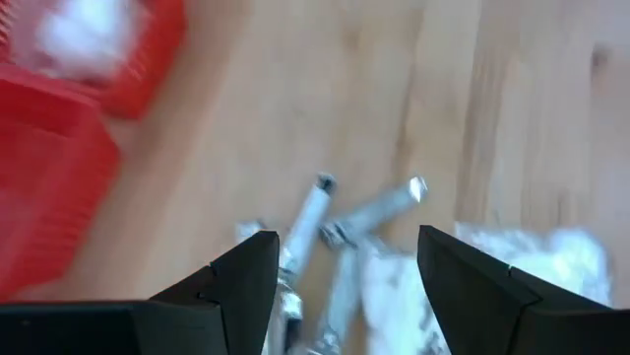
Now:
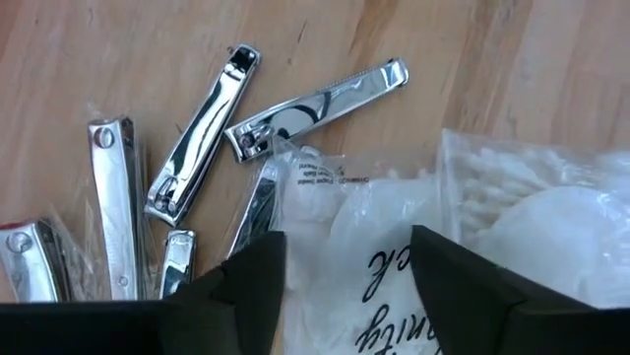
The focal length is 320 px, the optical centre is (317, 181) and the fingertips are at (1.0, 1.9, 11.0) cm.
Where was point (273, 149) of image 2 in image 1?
[351, 239]
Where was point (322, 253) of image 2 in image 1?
[393, 303]
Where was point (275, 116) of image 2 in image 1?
[351, 219]
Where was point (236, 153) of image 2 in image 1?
[327, 241]
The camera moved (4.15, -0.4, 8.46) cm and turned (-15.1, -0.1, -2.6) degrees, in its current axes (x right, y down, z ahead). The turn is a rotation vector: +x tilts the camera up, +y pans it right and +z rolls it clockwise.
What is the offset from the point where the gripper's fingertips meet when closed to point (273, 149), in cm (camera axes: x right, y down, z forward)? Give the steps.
Same point in image 1: (351, 239)
Lens distortion: small
Without the rotation = (351, 239) rotated by (15.1, 0.1, 2.6) degrees = (350, 155)
Parallax in x = 350 - 273 = 77 px
Pixels from centre = 350 - 317 = 33 px
Depth = (focal length * move right - pixels from centre * move ahead) / parallax = (320 * 4.15 - 33 * 8.46) / 77 = (1328 - 279.18) / 77 = 1048.82 / 77 = 13.6 cm
Right of the camera = (x - centre x) * depth / focal length = (273 - 317) * 13.6 / 320 = -1.9 cm
Down from the camera = (y - centre y) * depth / focal length = (149 - 181) * 13.6 / 320 = -1.4 cm
From the fingertips = (right, down, depth) - fingertips = (-1.9, -1.4, 13.6) - (1.0, 1.9, 11.0) = (-2.9, -3.3, 2.6) cm
If I closed now, would that point be between the fingertips? no
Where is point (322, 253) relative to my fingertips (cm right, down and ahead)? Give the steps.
Same point in image 1: (393, 303)
Lens distortion: small
Without the rotation = (393, 303) rotated by (15.1, 0.1, 2.6) degrees = (385, 216)
Parallax in x = 385 - 322 = 63 px
Pixels from centre = 385 - 317 = 68 px
Depth = (focal length * move right - pixels from centre * move ahead) / parallax = (320 * 4.15 - 68 * 8.46) / 63 = (1328 - 575.28) / 63 = 752.72 / 63 = 11.9 cm
Right of the camera = (x - centre x) * depth / focal length = (322 - 317) * 11.9 / 320 = 0.2 cm
Down from the camera = (y - centre y) * depth / focal length = (253 - 181) * 11.9 / 320 = 2.7 cm
From the fingertips = (right, down, depth) - fingertips = (0.2, 2.7, 11.9) - (1.0, 1.9, 11.0) = (-0.8, 0.8, 0.9) cm
If I closed now, would that point be between the fingertips? maybe
